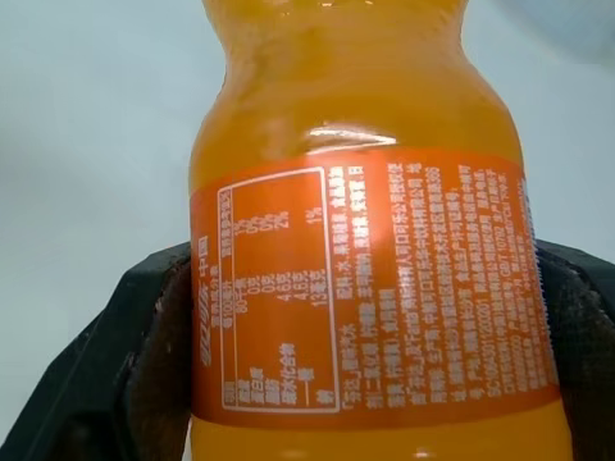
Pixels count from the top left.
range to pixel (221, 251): 7 cm
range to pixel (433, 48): 8 cm
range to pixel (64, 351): 7 cm
